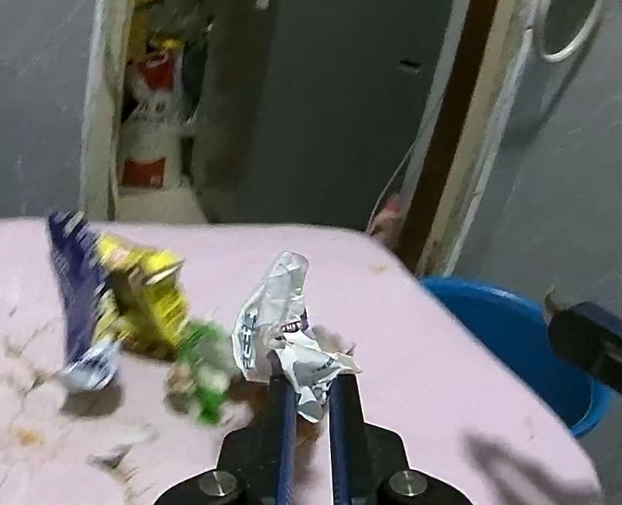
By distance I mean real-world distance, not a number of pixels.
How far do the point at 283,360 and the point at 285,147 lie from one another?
3.551ft

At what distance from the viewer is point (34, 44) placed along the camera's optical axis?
1.748 feet

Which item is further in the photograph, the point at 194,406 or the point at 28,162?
the point at 28,162

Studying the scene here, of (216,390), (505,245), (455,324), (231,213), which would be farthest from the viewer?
(231,213)

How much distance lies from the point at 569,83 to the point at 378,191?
635mm

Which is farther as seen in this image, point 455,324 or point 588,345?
point 455,324

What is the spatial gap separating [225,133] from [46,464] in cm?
121.3

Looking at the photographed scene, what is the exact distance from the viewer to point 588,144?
80.3 cm

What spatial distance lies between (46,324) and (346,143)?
3.517 feet

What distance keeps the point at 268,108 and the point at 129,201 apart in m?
0.650

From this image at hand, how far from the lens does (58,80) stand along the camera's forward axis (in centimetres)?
57.5

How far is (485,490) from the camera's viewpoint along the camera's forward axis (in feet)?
0.612

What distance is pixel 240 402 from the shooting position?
8.19 inches

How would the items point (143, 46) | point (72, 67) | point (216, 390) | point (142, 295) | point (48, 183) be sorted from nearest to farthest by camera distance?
point (216, 390) < point (142, 295) < point (72, 67) < point (48, 183) < point (143, 46)

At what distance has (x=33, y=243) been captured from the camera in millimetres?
285

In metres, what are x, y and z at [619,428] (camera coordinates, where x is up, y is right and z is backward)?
(-0.323, 0.577, -0.715)

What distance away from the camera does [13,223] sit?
299 millimetres

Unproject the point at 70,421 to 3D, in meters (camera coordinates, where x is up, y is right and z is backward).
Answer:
(-0.071, -0.101, -0.175)

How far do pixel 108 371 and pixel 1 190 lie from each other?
1.947 feet

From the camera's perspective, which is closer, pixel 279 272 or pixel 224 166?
pixel 279 272

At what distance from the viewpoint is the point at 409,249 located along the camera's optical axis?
1.116 metres

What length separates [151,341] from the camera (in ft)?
0.754

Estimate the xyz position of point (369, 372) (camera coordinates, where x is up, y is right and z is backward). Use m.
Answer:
(-0.064, 0.031, -0.248)
